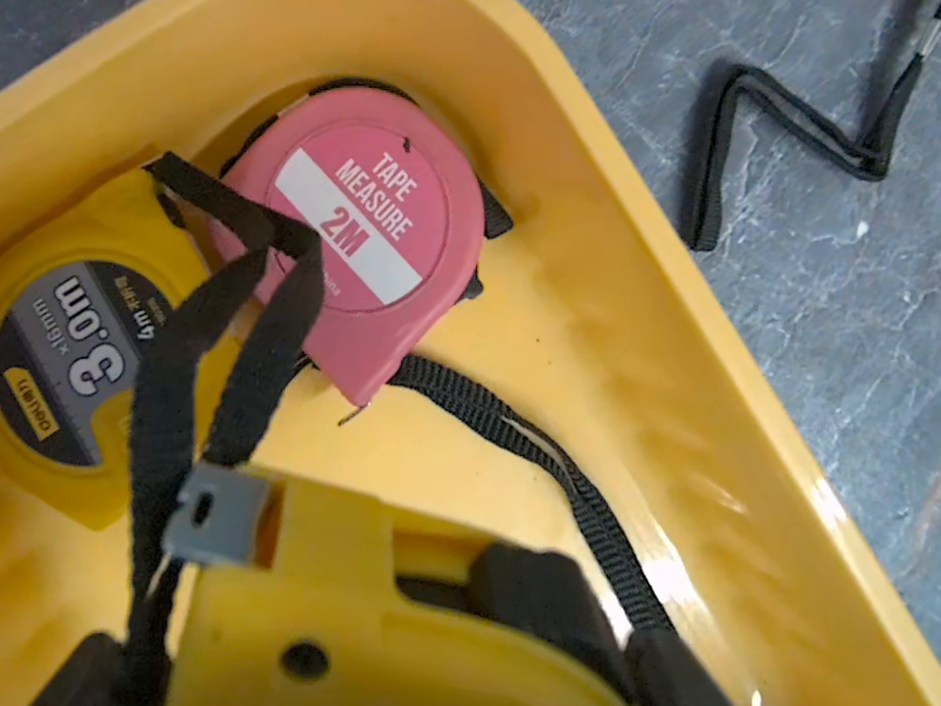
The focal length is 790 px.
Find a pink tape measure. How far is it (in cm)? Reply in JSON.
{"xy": [355, 165], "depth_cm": 18.0}
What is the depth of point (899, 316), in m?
0.211
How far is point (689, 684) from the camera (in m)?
0.073
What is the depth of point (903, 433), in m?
0.209
